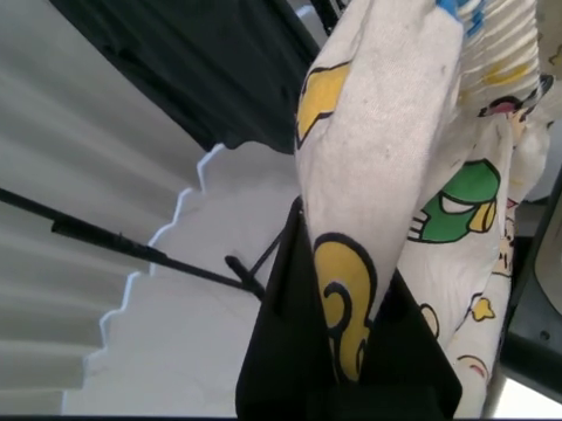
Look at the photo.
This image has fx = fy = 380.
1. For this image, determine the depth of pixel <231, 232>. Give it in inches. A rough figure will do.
59
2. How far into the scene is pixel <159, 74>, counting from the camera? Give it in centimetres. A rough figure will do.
77
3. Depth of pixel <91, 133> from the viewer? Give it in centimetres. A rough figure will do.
128
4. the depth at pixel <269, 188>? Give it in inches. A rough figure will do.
58
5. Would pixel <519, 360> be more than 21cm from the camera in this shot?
Yes
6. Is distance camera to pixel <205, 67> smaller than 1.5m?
Yes
